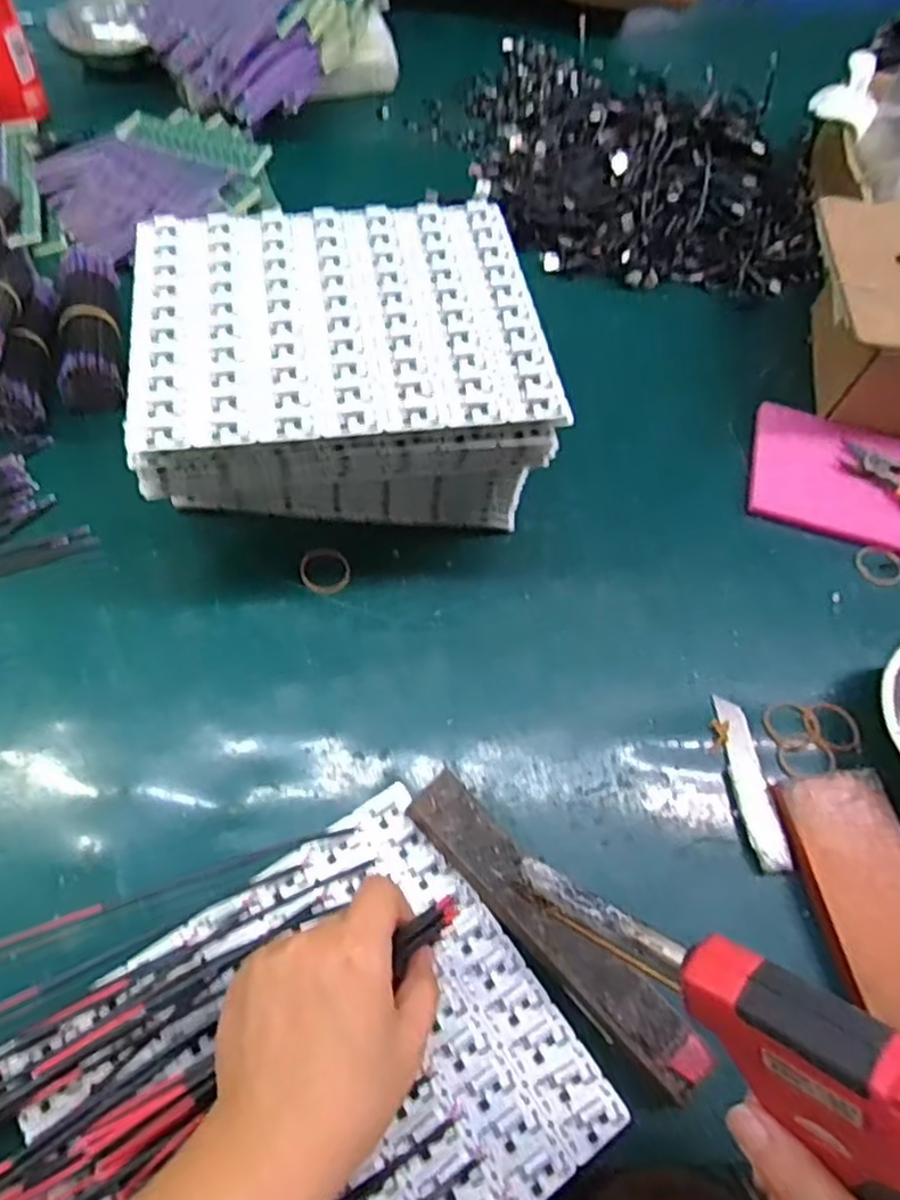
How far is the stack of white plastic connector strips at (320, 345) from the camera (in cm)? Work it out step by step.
Endpoints: (125, 410), (573, 413)
True size ≈ 30.8 cm
Apparent size = √((573 - 125)² + (413 - 410)²) = 448 px
Focal length ≈ 740 px
Distance = focal length × true size / apparent size = 740 × 30.8 / 448 = 50.9 cm
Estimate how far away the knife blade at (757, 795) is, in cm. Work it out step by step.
Endpoints: (716, 695), (774, 875)
True size ≈ 11.6 cm
Apparent size = √((774 - 716)² + (875 - 695)²) = 189 px
Distance = focal length × true size / apparent size = 740 × 11.6 / 189 = 45.4 cm
